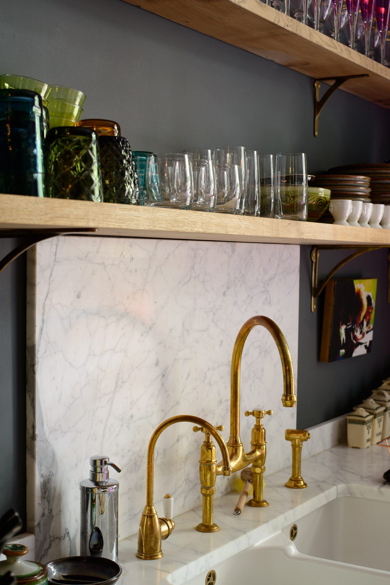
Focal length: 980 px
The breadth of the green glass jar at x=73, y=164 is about 0.08 m.
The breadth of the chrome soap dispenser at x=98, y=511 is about 0.07 m.
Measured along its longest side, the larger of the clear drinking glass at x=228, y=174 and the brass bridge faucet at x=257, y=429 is the brass bridge faucet.
